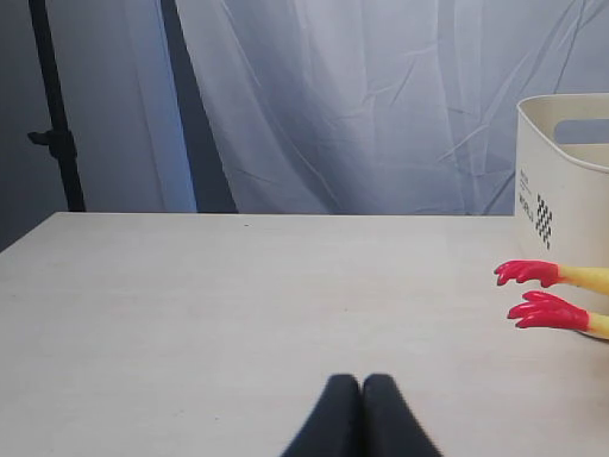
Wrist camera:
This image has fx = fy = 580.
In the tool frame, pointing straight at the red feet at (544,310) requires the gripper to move down.
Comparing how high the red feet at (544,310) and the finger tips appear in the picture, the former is higher.
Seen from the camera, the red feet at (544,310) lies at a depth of 353 mm.
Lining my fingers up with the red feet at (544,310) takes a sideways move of 111 mm to the right.
